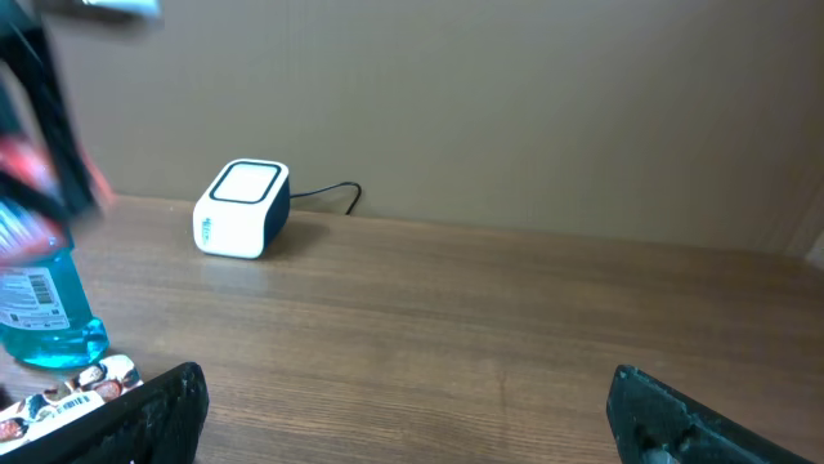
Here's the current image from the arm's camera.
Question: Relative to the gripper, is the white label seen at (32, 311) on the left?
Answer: yes

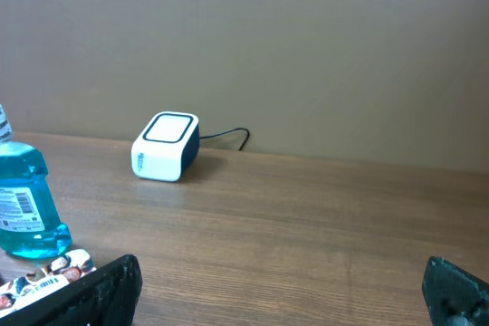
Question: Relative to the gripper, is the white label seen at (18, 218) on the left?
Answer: yes

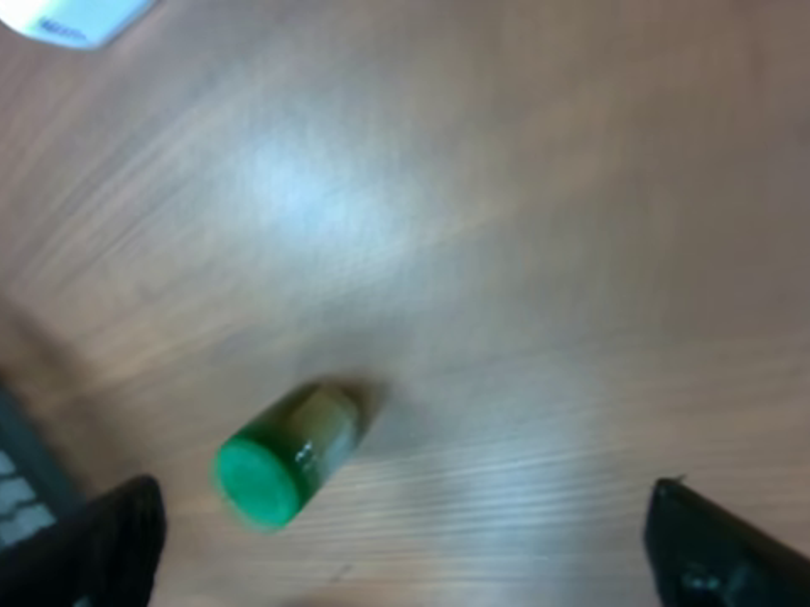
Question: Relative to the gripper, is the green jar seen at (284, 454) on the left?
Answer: yes

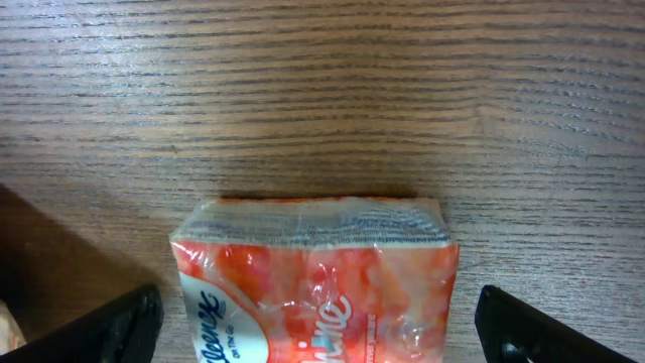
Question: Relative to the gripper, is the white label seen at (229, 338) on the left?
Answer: yes

